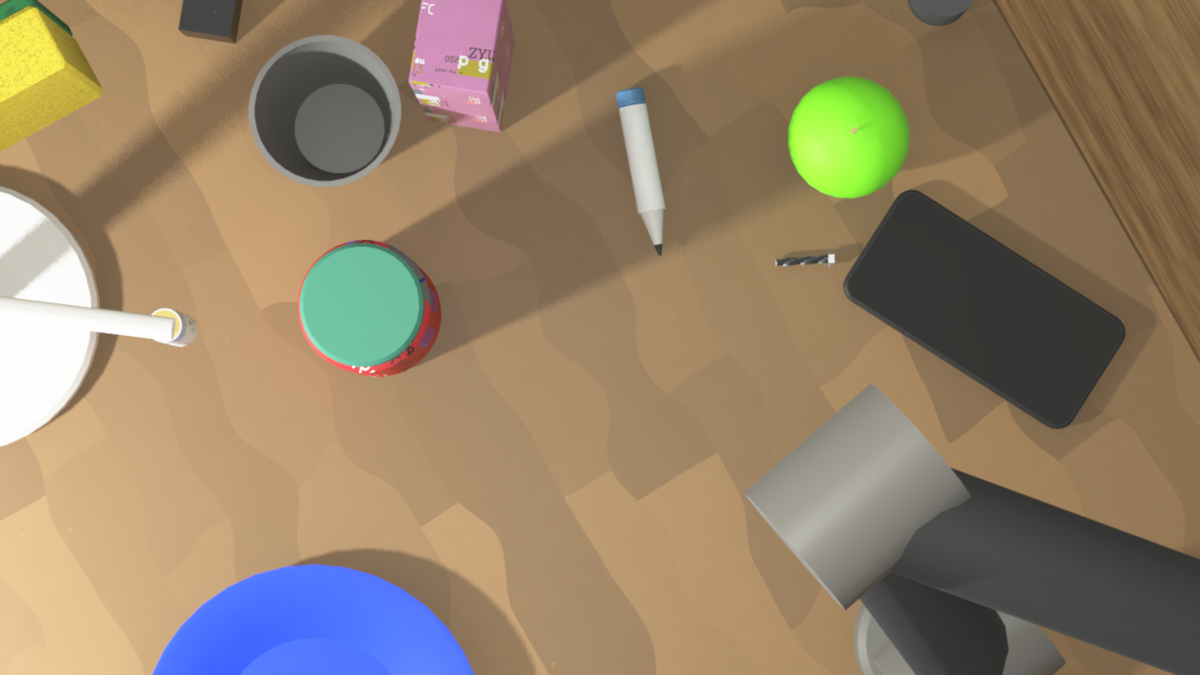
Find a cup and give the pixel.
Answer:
(325, 110)

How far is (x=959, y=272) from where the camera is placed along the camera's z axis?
163.5 cm

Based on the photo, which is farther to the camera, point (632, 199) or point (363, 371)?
point (632, 199)

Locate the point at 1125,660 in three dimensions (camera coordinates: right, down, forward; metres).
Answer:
(0.277, 0.171, 1.636)

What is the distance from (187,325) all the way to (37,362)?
359 mm

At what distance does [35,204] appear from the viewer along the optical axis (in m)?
1.633

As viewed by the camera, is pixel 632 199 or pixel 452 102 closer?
pixel 452 102

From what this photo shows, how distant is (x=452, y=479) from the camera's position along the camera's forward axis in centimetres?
164.0

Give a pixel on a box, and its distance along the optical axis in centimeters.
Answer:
[463, 62], 146.4 centimeters

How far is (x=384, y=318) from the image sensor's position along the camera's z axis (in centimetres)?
151.6

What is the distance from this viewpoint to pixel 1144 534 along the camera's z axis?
5.375 ft

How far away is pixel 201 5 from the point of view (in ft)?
5.318

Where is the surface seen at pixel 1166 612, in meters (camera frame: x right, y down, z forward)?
(0.230, 0.112, 1.259)

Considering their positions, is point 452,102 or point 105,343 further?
point 105,343

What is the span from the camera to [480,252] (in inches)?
64.72

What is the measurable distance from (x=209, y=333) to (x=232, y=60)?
0.146m

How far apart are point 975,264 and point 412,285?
31.3cm

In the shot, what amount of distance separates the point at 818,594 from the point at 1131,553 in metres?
0.393

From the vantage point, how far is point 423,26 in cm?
146.5
